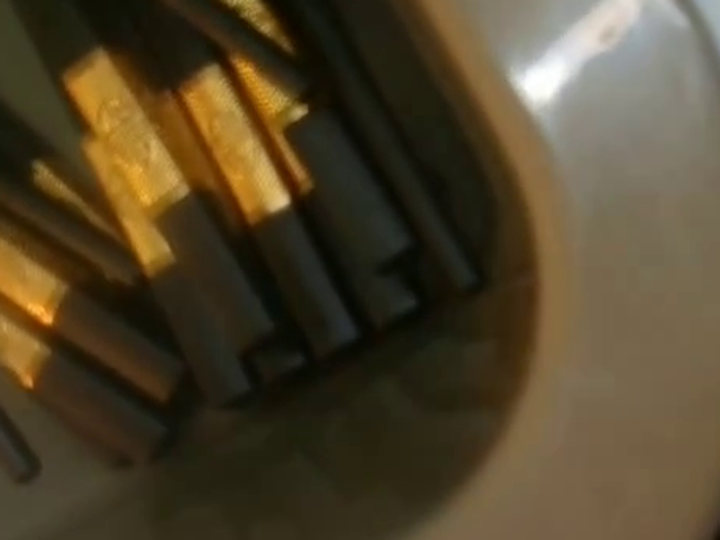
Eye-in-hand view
Order pixel (469, 78) and pixel (168, 207) by distance to the camera: which is closest?
Answer: pixel (469, 78)
Order pixel (495, 453) and pixel (422, 119) by distance to the camera: which is closest?
Answer: pixel (495, 453)
Order pixel (536, 417) and pixel (226, 389) by distance to the camera: which is closest?
Answer: pixel (536, 417)
Tell me the distance from the viewpoint to pixel (195, 373).
Answer: about 0.177 m
